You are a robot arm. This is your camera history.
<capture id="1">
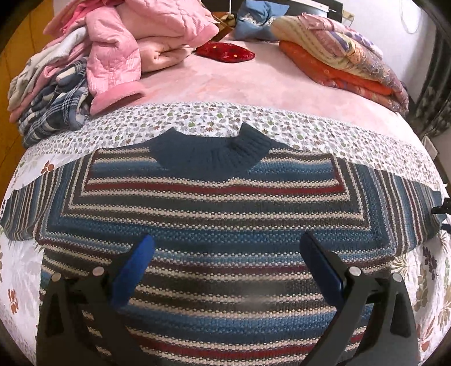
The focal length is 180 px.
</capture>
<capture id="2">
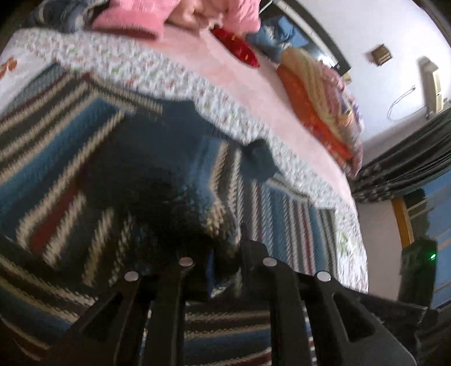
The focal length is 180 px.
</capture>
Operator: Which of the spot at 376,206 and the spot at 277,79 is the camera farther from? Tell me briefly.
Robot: It would be the spot at 376,206.
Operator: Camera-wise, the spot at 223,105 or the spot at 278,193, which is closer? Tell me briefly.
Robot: The spot at 278,193 is closer.
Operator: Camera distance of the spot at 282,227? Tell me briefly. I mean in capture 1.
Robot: Close to 7.6 in.
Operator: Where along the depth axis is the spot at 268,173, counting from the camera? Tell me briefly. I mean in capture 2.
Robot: Depth: 10.2 in.
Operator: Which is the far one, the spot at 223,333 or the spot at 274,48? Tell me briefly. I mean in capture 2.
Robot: The spot at 274,48 is the farther one.
